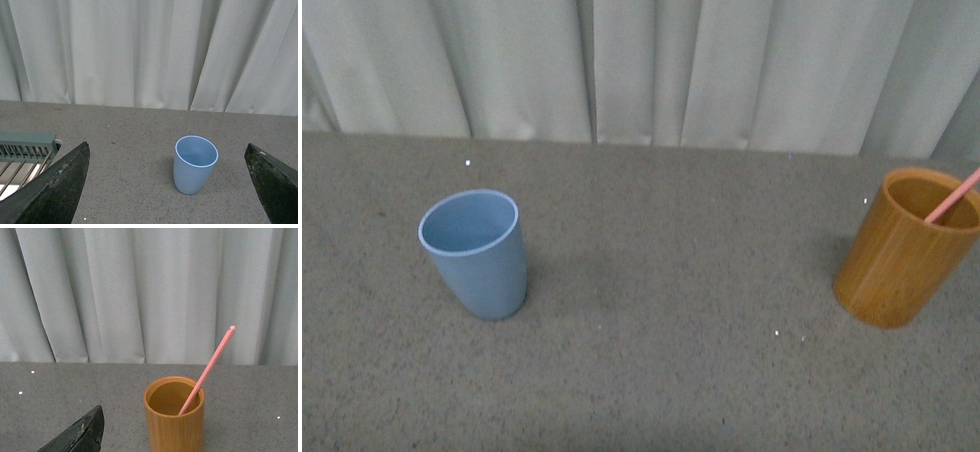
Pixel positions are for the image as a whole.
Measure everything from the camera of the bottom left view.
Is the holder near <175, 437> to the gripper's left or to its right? left
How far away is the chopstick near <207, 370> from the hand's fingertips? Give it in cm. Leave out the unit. 24.4
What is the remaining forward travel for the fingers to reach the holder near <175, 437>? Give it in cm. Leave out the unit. 15.8
